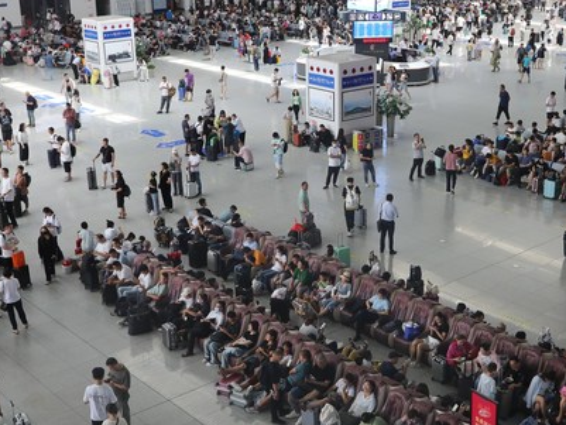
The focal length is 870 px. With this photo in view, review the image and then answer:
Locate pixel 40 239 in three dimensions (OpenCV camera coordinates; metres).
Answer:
(-4.57, 0.52, 16.93)

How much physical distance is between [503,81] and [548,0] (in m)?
30.6

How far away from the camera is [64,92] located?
34.0 meters

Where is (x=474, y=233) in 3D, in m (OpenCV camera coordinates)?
(4.20, 0.46, 18.68)

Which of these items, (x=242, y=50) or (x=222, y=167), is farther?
(x=242, y=50)

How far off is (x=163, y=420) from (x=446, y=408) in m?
4.00

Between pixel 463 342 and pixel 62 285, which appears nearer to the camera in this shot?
pixel 463 342

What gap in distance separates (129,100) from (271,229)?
15.1 meters

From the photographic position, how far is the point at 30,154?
2611 cm

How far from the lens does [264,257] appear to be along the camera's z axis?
1603 centimetres

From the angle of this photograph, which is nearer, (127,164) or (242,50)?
(127,164)

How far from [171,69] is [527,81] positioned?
15.3 metres

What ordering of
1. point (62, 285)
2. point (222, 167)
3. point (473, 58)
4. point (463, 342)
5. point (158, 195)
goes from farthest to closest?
point (473, 58) → point (222, 167) → point (158, 195) → point (62, 285) → point (463, 342)

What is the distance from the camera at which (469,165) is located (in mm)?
22725

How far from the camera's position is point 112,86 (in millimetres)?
34992

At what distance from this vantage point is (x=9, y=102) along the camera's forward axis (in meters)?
32.5

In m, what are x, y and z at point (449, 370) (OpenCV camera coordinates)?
(2.44, 2.32, 12.51)

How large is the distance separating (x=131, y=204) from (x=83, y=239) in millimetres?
3816

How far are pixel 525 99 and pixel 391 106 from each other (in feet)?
24.9

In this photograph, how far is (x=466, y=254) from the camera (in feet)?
57.5

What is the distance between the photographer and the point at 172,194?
21.7 m

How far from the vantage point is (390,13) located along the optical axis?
110 ft

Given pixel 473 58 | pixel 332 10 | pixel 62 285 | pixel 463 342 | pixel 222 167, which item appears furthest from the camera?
pixel 332 10
